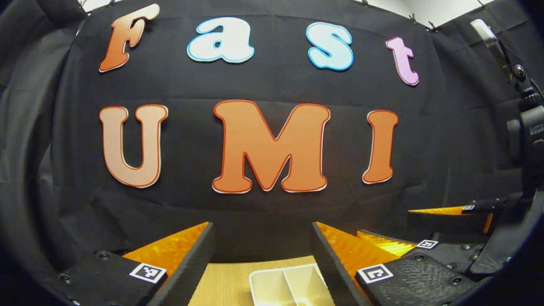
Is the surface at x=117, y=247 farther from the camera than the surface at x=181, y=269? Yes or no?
yes
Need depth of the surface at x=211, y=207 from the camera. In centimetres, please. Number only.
57
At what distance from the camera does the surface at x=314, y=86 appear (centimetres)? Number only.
55
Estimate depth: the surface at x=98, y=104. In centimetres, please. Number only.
45
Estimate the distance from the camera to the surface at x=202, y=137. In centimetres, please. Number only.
52
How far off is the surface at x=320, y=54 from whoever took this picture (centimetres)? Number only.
53
